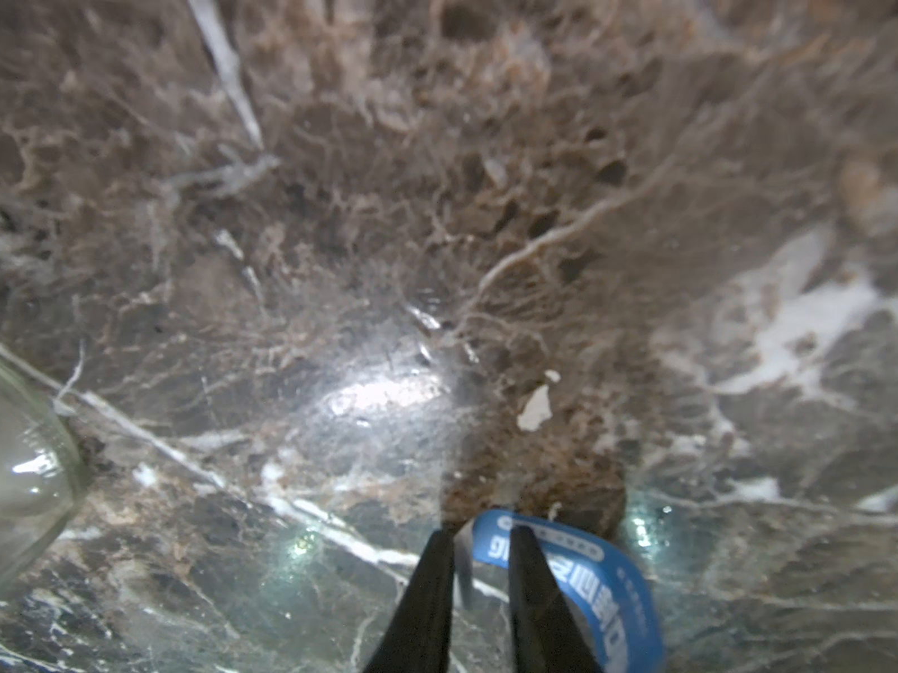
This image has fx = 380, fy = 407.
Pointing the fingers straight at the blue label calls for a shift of 0.03 m to the right and 0.00 m down.
